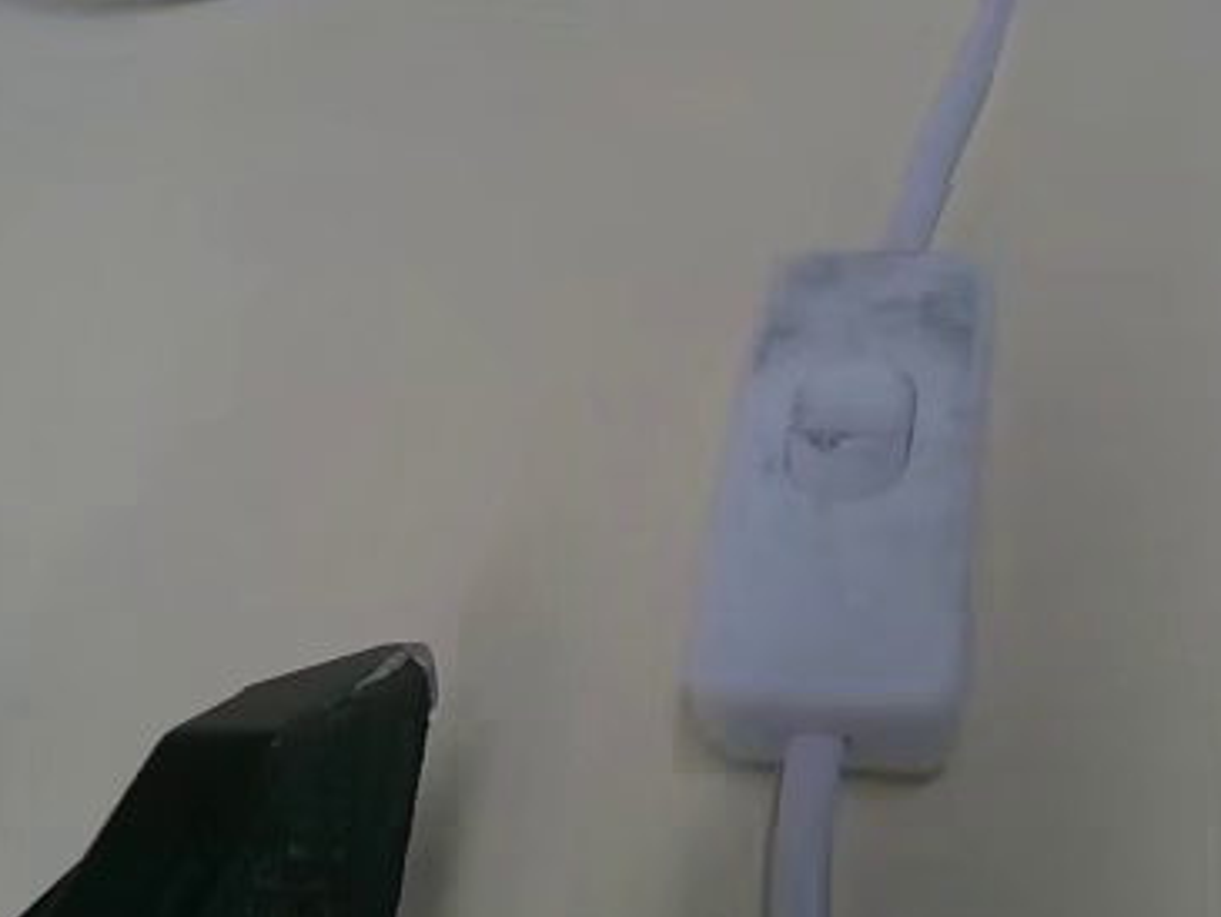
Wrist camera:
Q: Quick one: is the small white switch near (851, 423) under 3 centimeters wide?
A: Yes.
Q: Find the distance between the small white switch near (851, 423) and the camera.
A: 126 millimeters.
